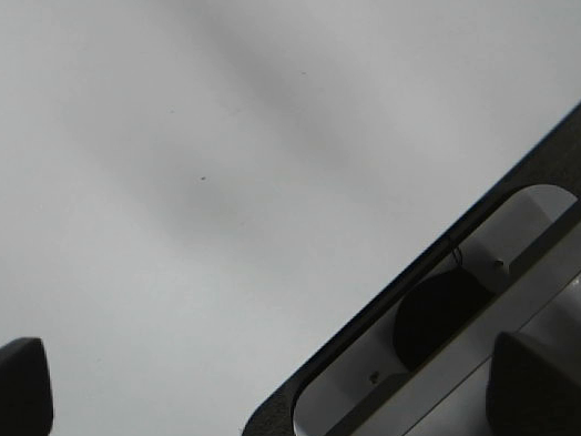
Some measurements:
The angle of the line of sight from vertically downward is 7 deg.
